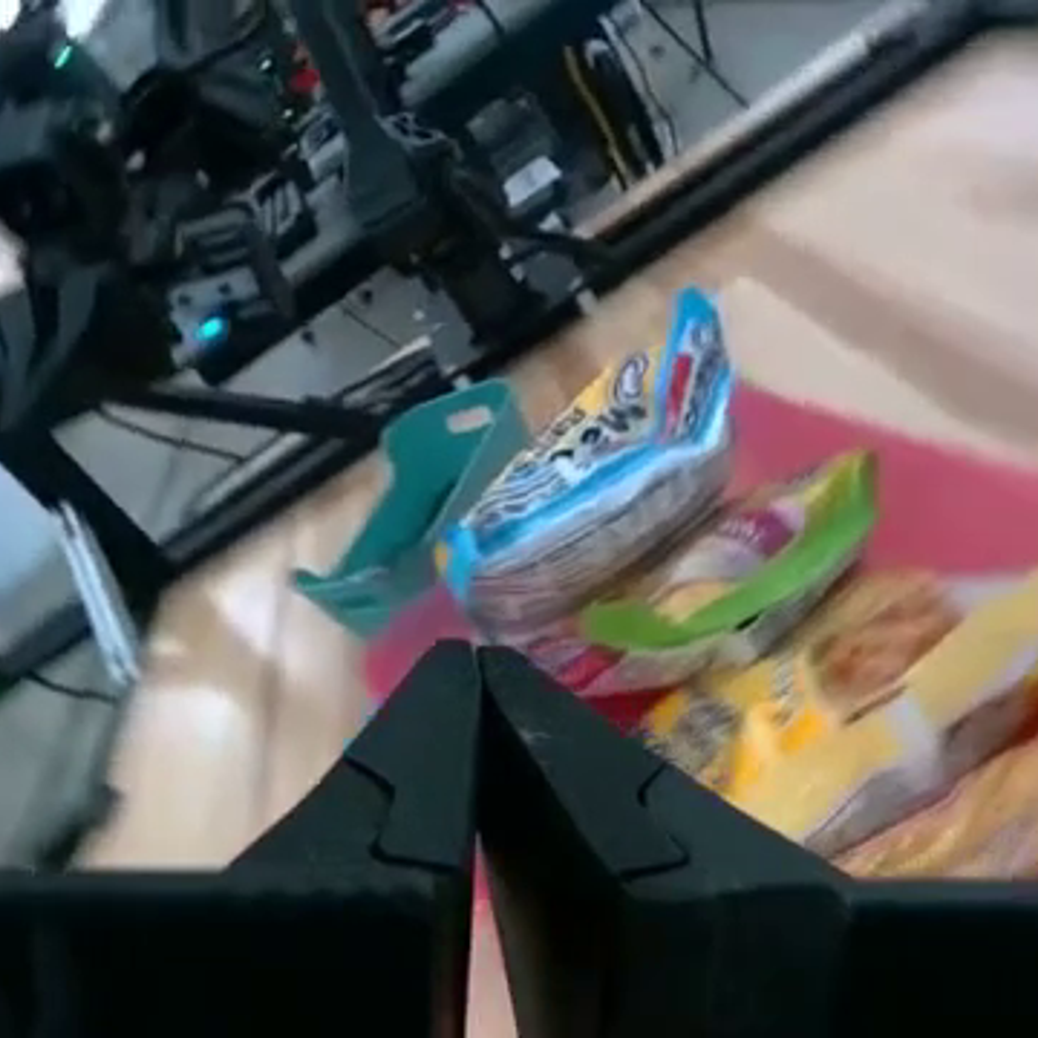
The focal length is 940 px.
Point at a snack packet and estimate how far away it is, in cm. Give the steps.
Position in the image: (615, 477)
Opposite edges: (474, 617), (730, 368)
Size in pixels = sqrt((730 - 474)^2 + (617 - 368)^2) = 357 px
True size ≈ 11.3 cm
Depth = focal length * true size / size in pixels = 940 * 11.3 / 357 = 29.8 cm
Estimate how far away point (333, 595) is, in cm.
47.5
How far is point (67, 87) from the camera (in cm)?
44.2
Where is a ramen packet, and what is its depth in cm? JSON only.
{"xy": [828, 736], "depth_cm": 20.6}
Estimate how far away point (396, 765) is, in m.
0.073
